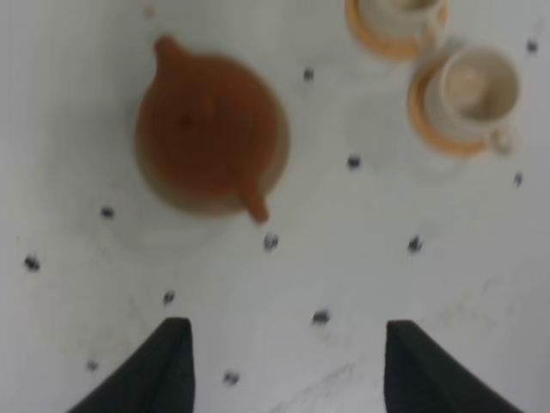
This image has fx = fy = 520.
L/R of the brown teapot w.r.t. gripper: left
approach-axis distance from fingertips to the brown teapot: 19.3 cm
